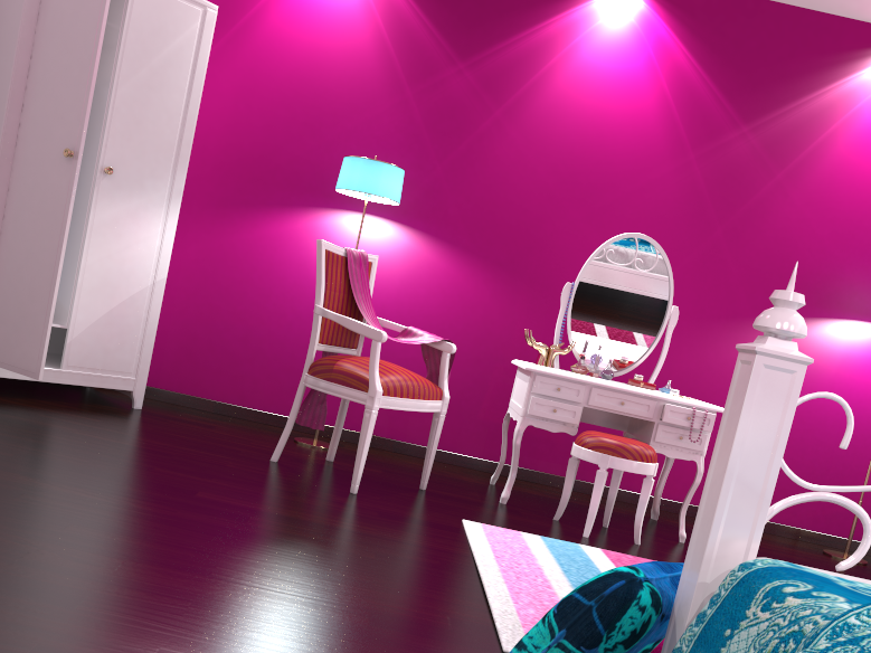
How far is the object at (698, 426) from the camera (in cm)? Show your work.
Opposite edges: (702, 410), (693, 443)
Physical size ≈ 14.0 cm
Size in pixels = sqrt((702 - 693)^2 + (443 - 410)^2) = 34 px
Focal length ≈ 990 px
Distance = focal length * physical size / size in pixels = 990 * 14.0 / 34 = 407.6 cm
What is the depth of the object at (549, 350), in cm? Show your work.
Opposite edges: (524, 330), (574, 345)
Physical size ≈ 23.7 cm
Size in pixels = sqrt((574 - 524)^2 + (345 - 330)^2) = 52 px
Distance = focal length * physical size / size in pixels = 990 * 23.7 / 52 = 451.2 cm
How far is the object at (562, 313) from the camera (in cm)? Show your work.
Opposite edges: (565, 282), (560, 345)
Physical size ≈ 29.0 cm
Size in pixels = sqrt((565 - 560)^2 + (345 - 282)^2) = 63 px
Distance = focal length * physical size / size in pixels = 990 * 29.0 / 63 = 455.7 cm
